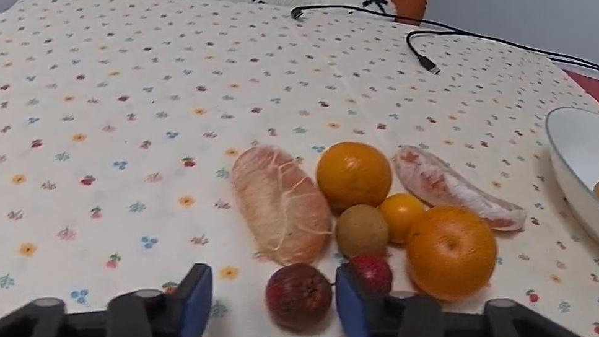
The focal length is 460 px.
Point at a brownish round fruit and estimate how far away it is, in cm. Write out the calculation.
Location: (300, 294)
Endpoints: (298, 263), (298, 331)
Size in the image = 331 - 263 = 68 px
True size ~ 2.6 cm
Depth = focal length * true size / size in the image = 460 * 2.6 / 68 = 17.6 cm
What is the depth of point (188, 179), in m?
0.236
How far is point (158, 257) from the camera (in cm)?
19.0
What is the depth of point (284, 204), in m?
0.210
